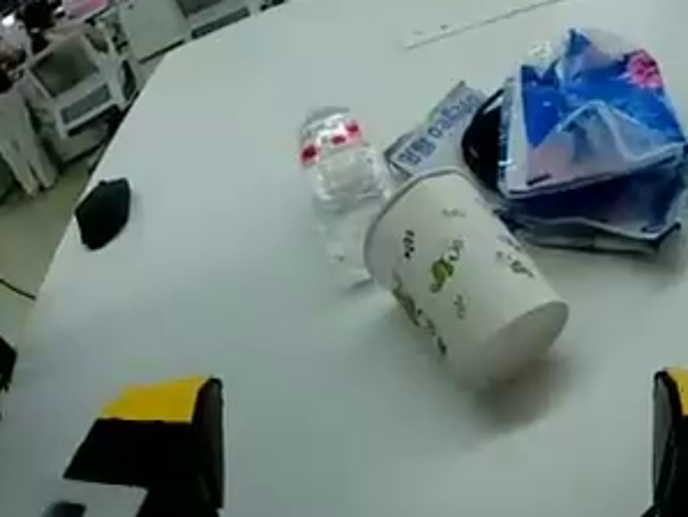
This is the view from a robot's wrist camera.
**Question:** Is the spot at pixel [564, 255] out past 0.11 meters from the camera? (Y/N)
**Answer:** Y.

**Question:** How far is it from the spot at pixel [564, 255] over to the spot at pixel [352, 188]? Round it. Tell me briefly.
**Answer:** About 0.13 meters apart.

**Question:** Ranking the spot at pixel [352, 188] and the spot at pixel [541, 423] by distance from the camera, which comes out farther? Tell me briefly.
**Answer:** The spot at pixel [352, 188] is farther.

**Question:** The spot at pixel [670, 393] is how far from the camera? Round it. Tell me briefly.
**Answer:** Maybe 0.09 meters.

